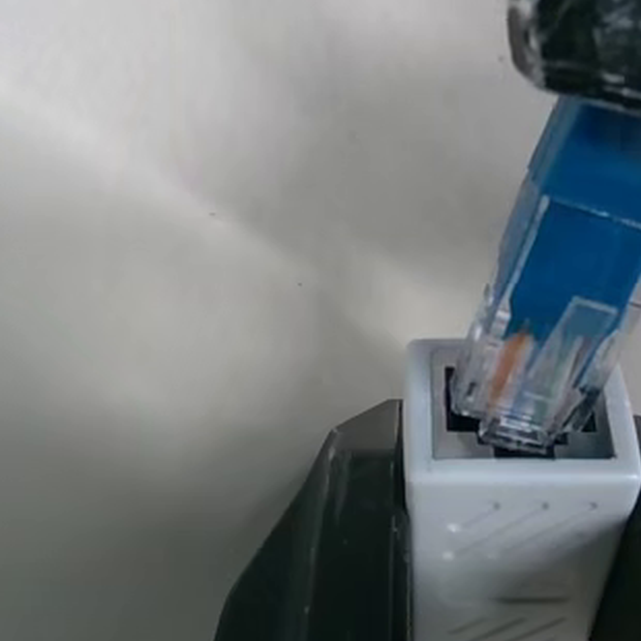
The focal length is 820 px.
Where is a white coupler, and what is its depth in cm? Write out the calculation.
Position in the image: (524, 542)
Edge pixels: (408, 502), (633, 502)
Span in pixels = 633 - 408 = 225 px
Real span ≈ 2.0 cm
Distance from the camera = focal length · real span / span in pixels = 820 · 2.0 / 225 = 7.3 cm
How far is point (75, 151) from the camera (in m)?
0.107
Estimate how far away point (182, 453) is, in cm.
9.7
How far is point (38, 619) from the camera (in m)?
0.086
